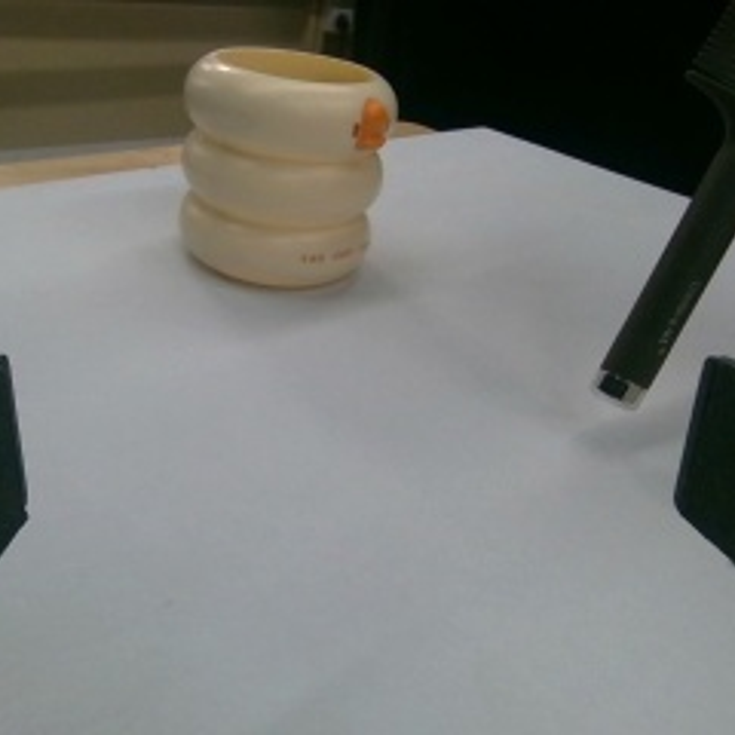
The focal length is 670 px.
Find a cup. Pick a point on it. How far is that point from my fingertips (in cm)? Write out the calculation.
Where the fingertips would meet: at (339, 405), depth ≈ 11.2 cm
Cup: at (289, 108), depth ≈ 28.4 cm
Ahead = object depth - fingertip depth = 28.4 - 11.2 = 17.2 cm
Right of the fingertips ≈ -0.5 cm
Down from the fingertips ≈ -11.7 cm
Total distance = √(ahead² + right² + down²) = √(17.2² + (-0.5)² + (-11.7)²) = 20.8 cm
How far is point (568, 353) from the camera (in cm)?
31.5
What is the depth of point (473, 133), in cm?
64.9
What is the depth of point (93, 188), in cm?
42.4
